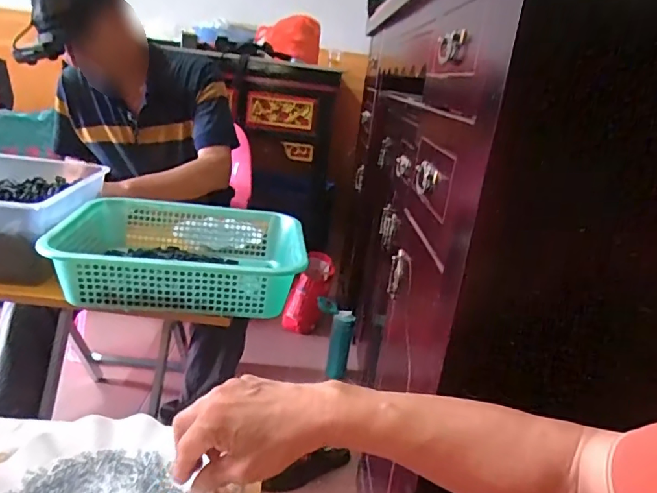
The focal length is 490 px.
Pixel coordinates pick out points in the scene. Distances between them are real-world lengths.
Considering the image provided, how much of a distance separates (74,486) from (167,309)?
13.46 inches

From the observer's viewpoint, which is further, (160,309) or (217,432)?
(160,309)

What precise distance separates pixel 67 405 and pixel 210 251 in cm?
73.6

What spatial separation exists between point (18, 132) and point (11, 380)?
0.955 m

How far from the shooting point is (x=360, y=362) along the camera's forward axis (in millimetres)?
1565

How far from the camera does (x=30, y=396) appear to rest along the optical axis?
1.034 m

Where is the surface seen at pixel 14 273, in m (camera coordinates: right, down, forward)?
(-0.494, 0.042, 0.765)

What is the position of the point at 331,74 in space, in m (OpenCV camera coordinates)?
(0.011, -0.596, 1.685)

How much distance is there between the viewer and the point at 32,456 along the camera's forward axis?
0.432 m

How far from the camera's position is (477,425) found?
0.396m

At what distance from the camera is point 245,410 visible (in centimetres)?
38.2

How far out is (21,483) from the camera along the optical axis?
410 mm

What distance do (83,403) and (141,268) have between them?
862mm

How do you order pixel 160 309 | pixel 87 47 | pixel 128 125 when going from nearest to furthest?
pixel 160 309
pixel 87 47
pixel 128 125

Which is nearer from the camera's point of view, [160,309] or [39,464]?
[39,464]

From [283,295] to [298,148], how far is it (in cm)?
114.1

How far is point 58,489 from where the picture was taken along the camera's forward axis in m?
0.413

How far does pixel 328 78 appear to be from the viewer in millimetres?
1690

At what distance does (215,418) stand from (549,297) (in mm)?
458

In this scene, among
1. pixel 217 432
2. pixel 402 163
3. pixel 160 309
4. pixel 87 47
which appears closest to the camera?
pixel 217 432

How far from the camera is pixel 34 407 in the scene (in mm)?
1037

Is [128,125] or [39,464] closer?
[39,464]

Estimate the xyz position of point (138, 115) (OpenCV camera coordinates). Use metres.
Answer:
(-0.490, -0.338, 1.253)
